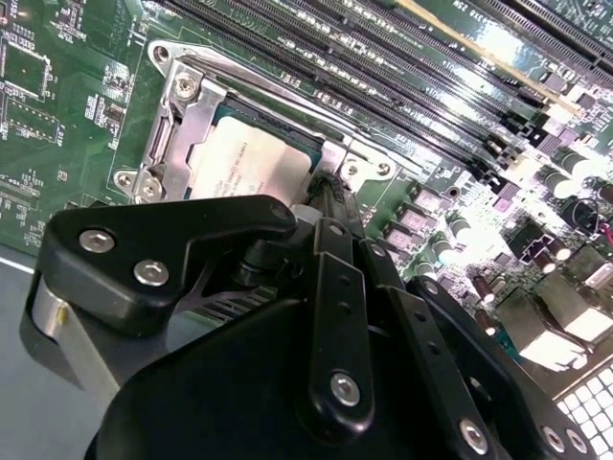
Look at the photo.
Could you check which is nearer to the camera, point [31, 308] or point [321, 21]? Point [31, 308]
Find the depth of point [325, 189]. 15.6 centimeters
Which is at less depth: point [199, 103] or point [155, 225]? Point [155, 225]
Is point [489, 173] less than 10 centimeters from the camera? No
what depth is point [51, 272] at 7.1 centimeters
